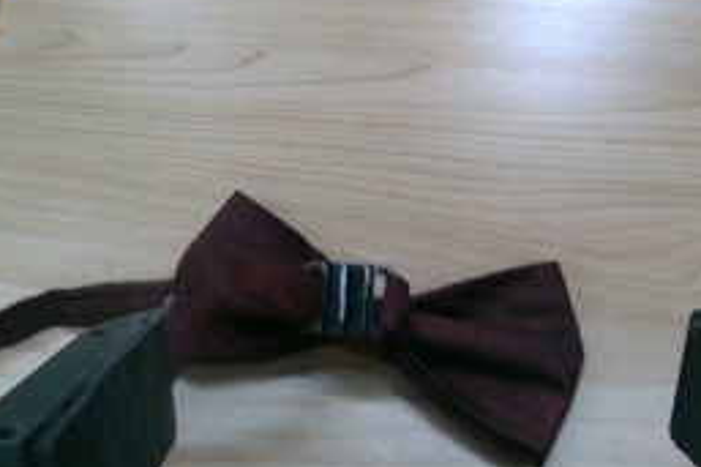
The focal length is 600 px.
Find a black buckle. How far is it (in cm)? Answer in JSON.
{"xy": [345, 320], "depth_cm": 15.8}
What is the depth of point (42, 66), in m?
0.24
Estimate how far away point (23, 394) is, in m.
0.07
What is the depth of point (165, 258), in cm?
20.0
